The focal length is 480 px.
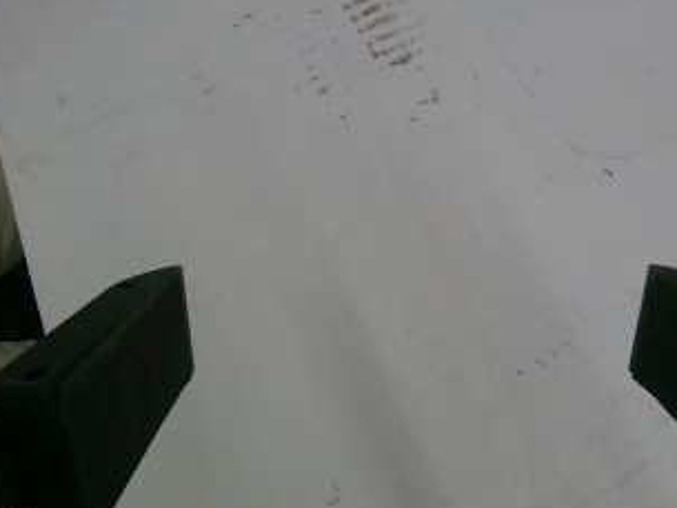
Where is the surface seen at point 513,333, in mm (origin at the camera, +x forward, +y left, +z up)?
(246, -91, -42)

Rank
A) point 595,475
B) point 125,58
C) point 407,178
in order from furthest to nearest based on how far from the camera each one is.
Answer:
point 125,58 → point 407,178 → point 595,475

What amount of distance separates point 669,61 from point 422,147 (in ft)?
0.59

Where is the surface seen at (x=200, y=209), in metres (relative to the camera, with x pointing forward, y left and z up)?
(0.274, 0.076, 0.025)

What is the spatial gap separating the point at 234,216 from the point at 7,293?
37.6 centimetres

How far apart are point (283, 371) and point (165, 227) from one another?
104 millimetres

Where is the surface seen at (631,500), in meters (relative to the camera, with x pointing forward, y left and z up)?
(0.217, -0.138, -0.116)

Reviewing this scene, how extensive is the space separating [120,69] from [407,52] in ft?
0.59

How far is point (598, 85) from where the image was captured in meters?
0.30

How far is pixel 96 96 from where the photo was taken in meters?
0.30

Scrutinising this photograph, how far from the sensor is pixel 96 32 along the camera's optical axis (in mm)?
319

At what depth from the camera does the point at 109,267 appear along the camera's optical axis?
0.866 ft

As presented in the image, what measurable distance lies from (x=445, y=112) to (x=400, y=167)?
4.8 cm

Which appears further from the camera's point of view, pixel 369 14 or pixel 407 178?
pixel 369 14

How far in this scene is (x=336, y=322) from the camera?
9.85 inches

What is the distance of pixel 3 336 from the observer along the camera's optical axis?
498 millimetres

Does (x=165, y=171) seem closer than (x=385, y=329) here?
No

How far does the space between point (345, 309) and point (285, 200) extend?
71 millimetres

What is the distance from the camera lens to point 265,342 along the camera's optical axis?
24.8cm

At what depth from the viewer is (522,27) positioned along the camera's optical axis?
0.32 metres

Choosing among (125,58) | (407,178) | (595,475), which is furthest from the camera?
(125,58)

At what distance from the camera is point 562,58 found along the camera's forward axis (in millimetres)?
306

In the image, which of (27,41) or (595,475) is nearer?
(595,475)
